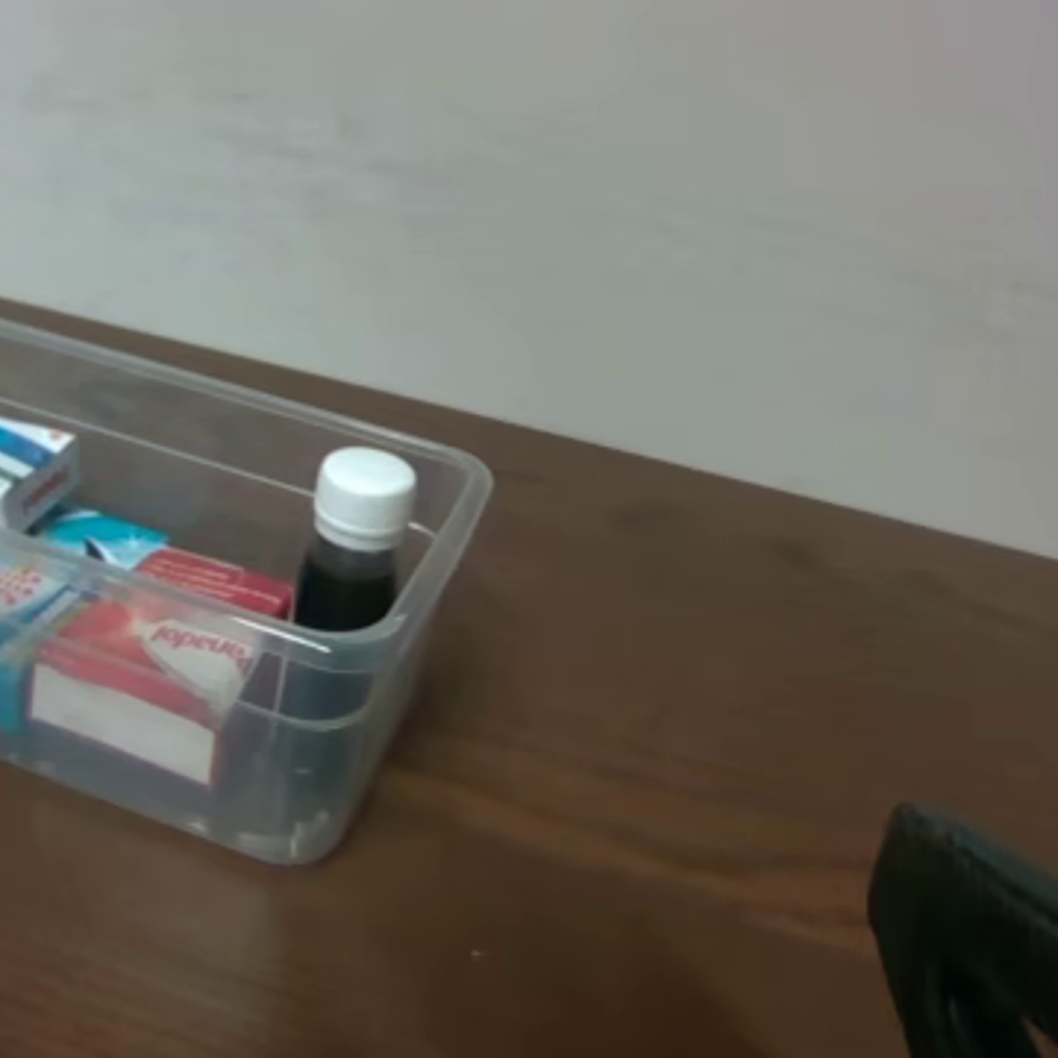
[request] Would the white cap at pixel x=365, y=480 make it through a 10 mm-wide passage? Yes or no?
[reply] No.
